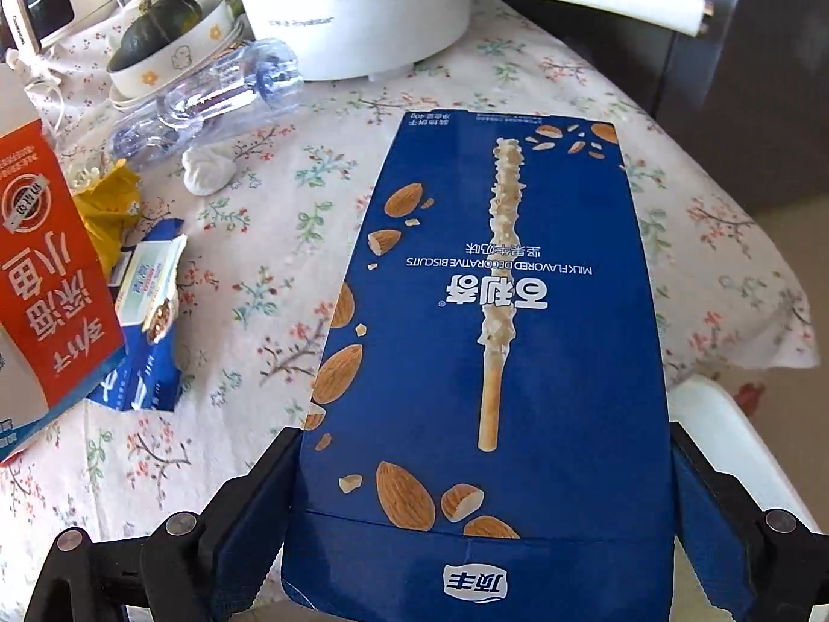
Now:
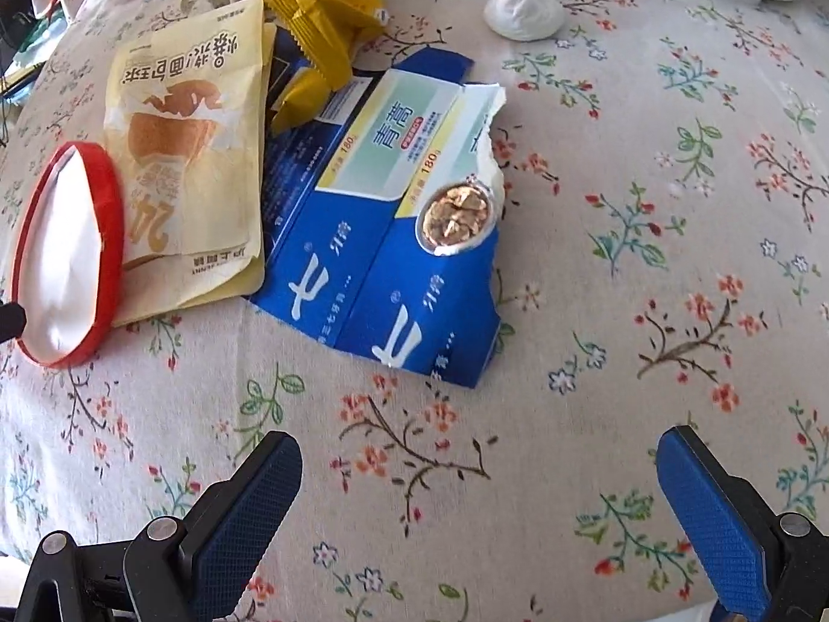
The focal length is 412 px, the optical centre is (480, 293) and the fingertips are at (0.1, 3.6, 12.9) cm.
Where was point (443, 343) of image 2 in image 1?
[155, 390]
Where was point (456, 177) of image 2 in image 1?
[161, 300]
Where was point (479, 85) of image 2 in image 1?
[178, 237]
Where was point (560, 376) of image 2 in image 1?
[217, 396]
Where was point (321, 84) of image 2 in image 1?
[106, 264]
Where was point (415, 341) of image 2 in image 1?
[144, 393]
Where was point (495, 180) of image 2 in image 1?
[174, 295]
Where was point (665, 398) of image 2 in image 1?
[277, 394]
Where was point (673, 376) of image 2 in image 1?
[282, 379]
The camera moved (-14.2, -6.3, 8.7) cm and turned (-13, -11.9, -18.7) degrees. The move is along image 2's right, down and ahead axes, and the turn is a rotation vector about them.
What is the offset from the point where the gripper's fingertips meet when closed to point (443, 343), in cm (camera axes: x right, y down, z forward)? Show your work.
In image 1: (155, 390)
Lens distortion: too large to triangulate
Depth by eye ≈ 13.8 cm
Right of the camera = (x − centre x) × depth / focal length = (443 − 480) × 13.8 / 412 = -1.2 cm
Down from the camera = (y − centre y) × depth / focal length = (343 − 293) × 13.8 / 412 = 1.7 cm
Offset = (right, down, depth) − fingertips = (-1.2, 1.7, 13.8) − (0.1, 3.6, 12.9) = (-1.3, -1.9, 0.9) cm
Between the fingers? maybe
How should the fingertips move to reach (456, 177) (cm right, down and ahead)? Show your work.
In image 1: (161, 300)
Lens distortion: too large to triangulate
Depth by eye ≈ 15.9 cm
Right of the camera = (x − centre x) × depth / focal length = (456 − 480) × 15.9 / 412 = -0.9 cm
Down from the camera = (y − centre y) × depth / focal length = (177 − 293) × 15.9 / 412 = -4.5 cm
Offset = (right, down, depth) − fingertips = (-0.9, -4.5, 15.9) − (0.1, 3.6, 12.9) = (-1.0, -8.1, 3.0) cm
Between the fingers? no
